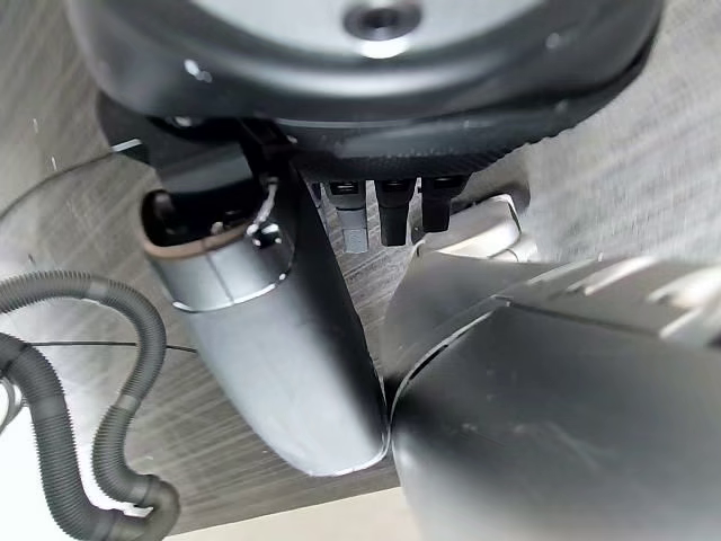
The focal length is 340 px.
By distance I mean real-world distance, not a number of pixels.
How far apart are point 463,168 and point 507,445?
6.9 cm

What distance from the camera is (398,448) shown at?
0.117 m

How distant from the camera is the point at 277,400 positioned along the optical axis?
0.079m

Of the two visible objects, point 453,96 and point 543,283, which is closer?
point 453,96

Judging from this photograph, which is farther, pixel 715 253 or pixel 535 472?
pixel 715 253

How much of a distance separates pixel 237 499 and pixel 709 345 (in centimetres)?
113.5

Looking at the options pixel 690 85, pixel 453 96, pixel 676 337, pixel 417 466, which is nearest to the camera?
pixel 453 96

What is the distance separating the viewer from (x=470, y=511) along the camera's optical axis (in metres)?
0.087

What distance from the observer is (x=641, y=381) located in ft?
0.240

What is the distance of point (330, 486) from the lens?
820 millimetres

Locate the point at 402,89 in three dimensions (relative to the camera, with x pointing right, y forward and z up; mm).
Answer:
(6, 48, 27)

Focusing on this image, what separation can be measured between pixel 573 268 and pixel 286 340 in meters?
0.113

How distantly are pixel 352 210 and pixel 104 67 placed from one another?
9.6 centimetres

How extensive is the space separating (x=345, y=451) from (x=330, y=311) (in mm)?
44

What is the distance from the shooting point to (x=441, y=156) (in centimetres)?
6.7

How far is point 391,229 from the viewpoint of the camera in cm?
17.6

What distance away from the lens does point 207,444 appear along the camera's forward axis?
0.907 meters

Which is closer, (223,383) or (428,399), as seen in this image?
(223,383)

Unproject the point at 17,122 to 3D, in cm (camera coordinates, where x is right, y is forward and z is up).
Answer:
(-82.3, 80.1, 37.9)

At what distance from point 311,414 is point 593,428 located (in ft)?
0.209

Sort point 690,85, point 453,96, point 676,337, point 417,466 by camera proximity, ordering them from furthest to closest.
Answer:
1. point 690,85
2. point 417,466
3. point 676,337
4. point 453,96

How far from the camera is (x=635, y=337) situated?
0.080 metres

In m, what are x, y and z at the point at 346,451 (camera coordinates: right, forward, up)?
(-0.004, 0.092, -0.047)
